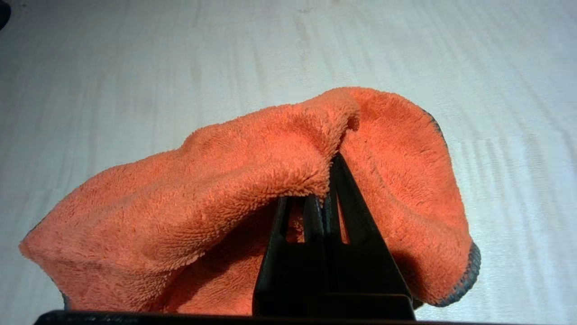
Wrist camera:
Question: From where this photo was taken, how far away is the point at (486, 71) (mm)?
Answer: That's 188 millimeters.

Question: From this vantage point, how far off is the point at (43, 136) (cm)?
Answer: It's 21.8 centimeters away.

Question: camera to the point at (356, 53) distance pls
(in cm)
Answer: 20.8 centimeters from the camera.

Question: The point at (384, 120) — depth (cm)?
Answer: I'd estimate 14.5 centimeters.

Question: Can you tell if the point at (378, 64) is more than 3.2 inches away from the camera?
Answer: Yes.

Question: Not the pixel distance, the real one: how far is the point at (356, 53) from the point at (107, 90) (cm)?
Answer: 19.3 centimeters or so.

